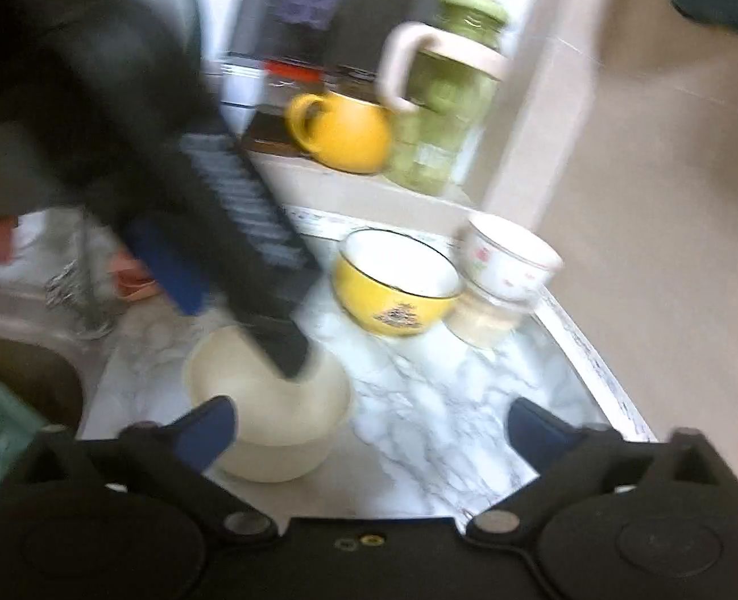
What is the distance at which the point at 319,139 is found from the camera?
0.430 m

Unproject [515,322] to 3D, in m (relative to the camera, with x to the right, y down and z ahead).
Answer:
(0.160, 0.025, 0.446)

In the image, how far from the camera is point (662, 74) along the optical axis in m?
0.305

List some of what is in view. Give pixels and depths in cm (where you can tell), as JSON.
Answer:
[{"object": "yellow bowl", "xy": [398, 285]}, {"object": "cream bowl", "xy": [268, 416], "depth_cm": 30.0}, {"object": "white flowered bowl", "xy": [506, 255], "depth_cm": 38.9}]

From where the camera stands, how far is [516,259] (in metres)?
0.387

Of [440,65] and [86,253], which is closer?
[86,253]

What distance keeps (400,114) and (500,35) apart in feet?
0.512

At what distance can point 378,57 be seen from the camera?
45.6 centimetres

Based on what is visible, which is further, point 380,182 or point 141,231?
point 380,182

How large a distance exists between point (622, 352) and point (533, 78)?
12.23 inches

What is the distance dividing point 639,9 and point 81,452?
22.35 inches

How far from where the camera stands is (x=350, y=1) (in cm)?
41.8

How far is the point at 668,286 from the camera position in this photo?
0.305 m

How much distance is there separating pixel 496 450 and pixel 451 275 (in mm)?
185

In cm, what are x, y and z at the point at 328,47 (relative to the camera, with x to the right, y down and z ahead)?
(-4.8, -29.8, 43.8)

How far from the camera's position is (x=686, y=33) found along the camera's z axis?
265mm

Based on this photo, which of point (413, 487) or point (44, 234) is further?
point (44, 234)

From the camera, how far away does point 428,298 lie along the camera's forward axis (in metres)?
0.370
